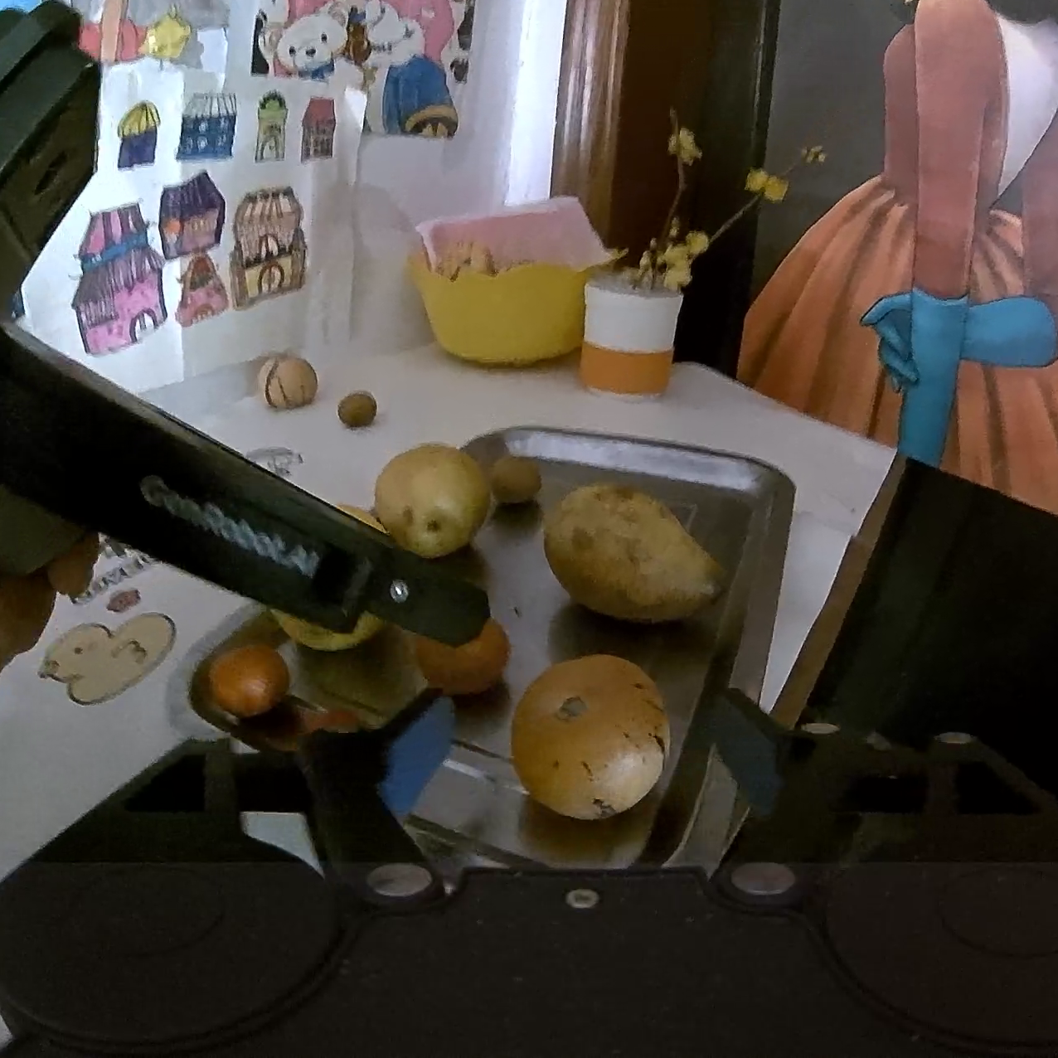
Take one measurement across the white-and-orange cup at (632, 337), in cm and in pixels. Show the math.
Actual span ≈ 7.5 cm
Edges: (585, 330), (673, 344)
Apparent span = √((673 − 585)² + (344 − 330)²) = 89 px
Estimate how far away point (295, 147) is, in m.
0.407
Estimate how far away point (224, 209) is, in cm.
37.7
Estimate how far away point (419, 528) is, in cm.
26.8
